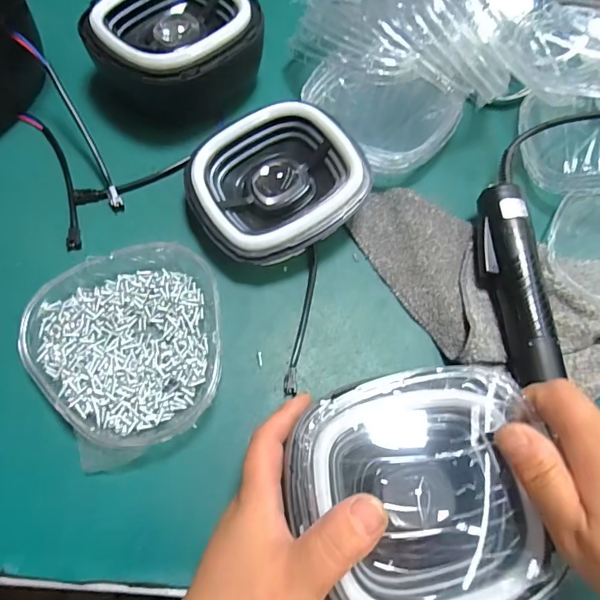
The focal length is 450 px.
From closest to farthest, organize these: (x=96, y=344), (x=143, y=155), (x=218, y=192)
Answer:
1. (x=96, y=344)
2. (x=218, y=192)
3. (x=143, y=155)

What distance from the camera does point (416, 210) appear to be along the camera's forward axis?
390 mm

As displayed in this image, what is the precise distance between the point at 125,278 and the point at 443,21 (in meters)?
0.328

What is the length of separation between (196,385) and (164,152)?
0.230 meters

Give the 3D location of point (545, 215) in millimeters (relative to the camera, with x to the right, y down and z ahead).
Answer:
(226, -78, 416)

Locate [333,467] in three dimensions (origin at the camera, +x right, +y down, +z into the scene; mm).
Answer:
(18, 92, 249)

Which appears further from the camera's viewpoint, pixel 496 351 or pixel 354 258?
pixel 354 258

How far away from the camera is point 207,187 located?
1.193 feet

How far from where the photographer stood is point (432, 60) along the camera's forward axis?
0.383 metres

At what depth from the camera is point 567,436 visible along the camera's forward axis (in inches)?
8.93

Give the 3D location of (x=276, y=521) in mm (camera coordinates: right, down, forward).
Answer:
(-13, 116, 238)

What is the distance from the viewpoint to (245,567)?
8.39 inches

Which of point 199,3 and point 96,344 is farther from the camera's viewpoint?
point 199,3

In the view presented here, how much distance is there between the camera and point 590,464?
0.689 ft

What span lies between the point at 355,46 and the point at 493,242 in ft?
0.689

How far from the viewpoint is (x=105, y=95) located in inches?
16.16

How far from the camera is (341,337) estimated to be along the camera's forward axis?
361 millimetres

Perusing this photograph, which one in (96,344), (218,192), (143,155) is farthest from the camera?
(143,155)

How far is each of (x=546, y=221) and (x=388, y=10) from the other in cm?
22.9

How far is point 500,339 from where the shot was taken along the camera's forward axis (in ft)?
1.173

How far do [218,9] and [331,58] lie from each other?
11.7cm

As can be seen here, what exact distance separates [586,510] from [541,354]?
5.84 inches

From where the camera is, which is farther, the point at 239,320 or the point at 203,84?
the point at 203,84
